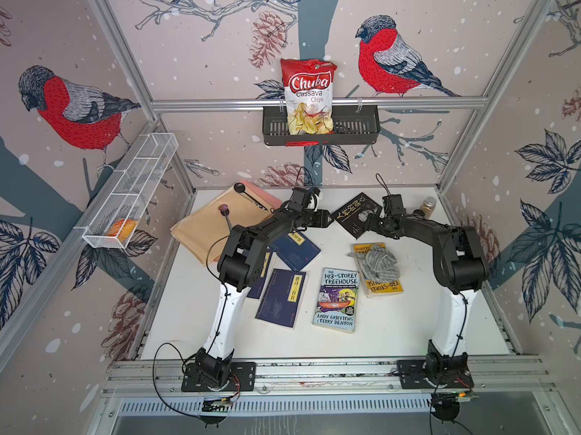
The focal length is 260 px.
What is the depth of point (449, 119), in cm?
103.6
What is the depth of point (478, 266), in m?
0.56
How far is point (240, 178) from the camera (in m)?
1.24
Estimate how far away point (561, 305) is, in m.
0.71
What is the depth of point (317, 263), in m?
0.98
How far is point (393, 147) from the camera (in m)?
1.15
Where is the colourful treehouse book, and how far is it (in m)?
(337, 289), 0.890 m
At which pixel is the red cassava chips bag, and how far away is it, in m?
(308, 96), 0.834 m
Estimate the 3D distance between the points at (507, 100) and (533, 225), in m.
0.43
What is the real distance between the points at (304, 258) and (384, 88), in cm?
68.2
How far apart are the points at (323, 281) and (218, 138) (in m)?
0.71
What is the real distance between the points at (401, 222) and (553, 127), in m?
0.47
